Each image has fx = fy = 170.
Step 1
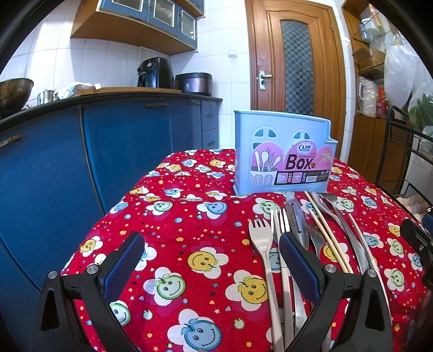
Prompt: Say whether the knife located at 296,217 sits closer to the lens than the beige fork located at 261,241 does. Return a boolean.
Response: False

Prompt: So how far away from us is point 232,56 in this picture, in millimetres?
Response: 1156 millimeters.

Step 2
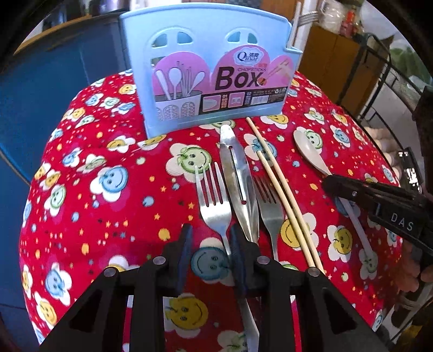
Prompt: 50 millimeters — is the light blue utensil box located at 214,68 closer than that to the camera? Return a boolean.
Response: False

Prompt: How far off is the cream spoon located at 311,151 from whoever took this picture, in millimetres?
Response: 164 millimeters.

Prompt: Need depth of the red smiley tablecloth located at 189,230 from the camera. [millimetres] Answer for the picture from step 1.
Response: 195 millimeters.

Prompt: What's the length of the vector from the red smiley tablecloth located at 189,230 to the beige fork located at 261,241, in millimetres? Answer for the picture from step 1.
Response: 85 millimeters.

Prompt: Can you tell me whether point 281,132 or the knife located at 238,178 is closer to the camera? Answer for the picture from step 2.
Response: The knife located at 238,178.

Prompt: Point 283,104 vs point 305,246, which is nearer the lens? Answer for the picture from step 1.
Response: Point 305,246.

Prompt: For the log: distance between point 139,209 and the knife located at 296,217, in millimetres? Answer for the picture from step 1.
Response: 220 millimeters.

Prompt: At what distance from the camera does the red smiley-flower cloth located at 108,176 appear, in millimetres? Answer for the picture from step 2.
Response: 128 millimeters.

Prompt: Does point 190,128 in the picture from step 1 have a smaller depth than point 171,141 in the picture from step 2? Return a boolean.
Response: False

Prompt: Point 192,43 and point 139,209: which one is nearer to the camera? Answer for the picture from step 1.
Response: Point 139,209.

